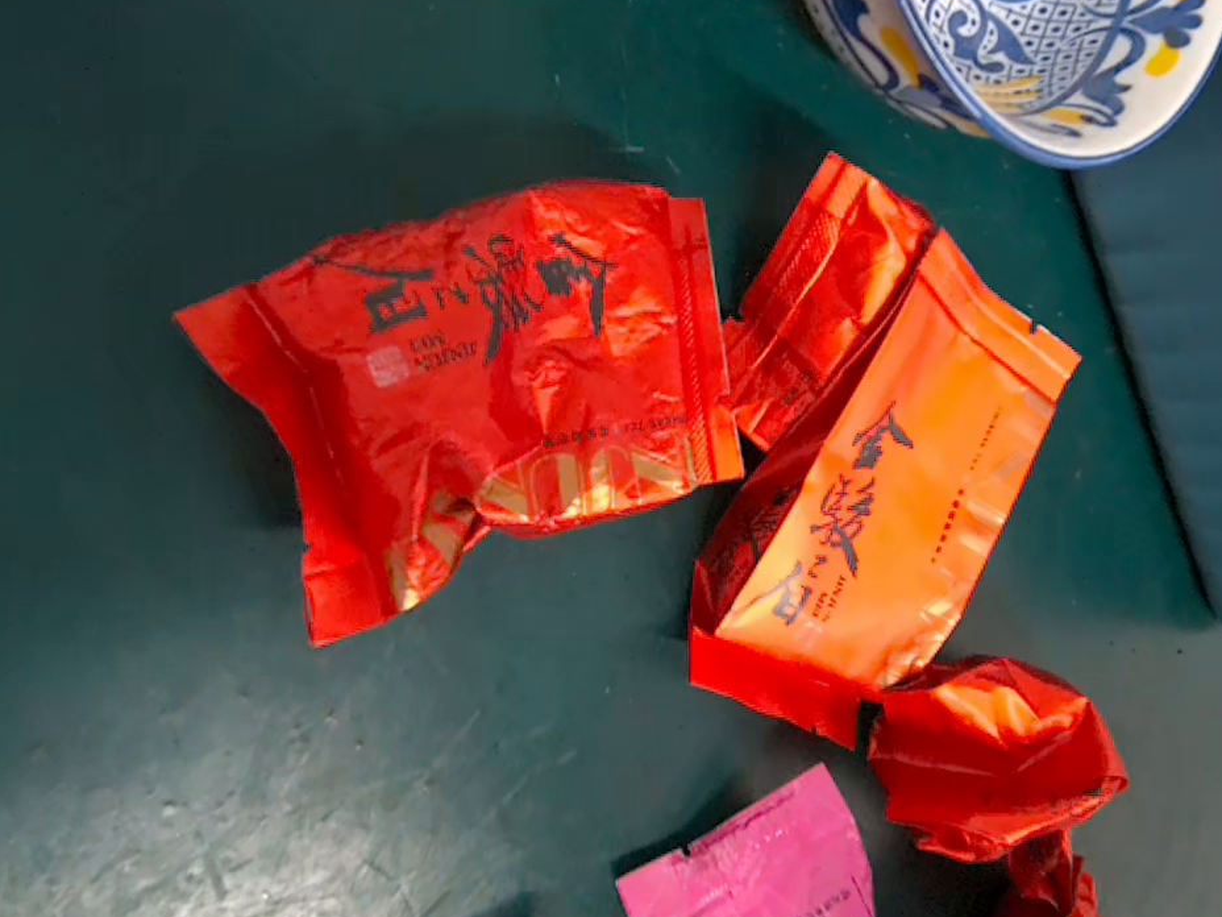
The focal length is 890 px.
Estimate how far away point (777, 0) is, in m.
0.194
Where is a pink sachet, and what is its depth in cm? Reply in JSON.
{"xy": [751, 911], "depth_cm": 19.4}
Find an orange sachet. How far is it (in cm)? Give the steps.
Location: (839, 569)
Opposite edges: (741, 700), (1027, 320)
Span in pixels = √((1027 - 741)² + (700 - 320)²) = 476 px
True span ≈ 9.9 cm
Distance from the camera = focal length · true span / span in pixels = 890 · 9.9 / 476 = 18.5 cm
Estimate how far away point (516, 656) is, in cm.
17.7
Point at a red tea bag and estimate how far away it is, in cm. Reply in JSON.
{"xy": [479, 361], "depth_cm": 14.1}
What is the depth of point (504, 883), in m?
0.180
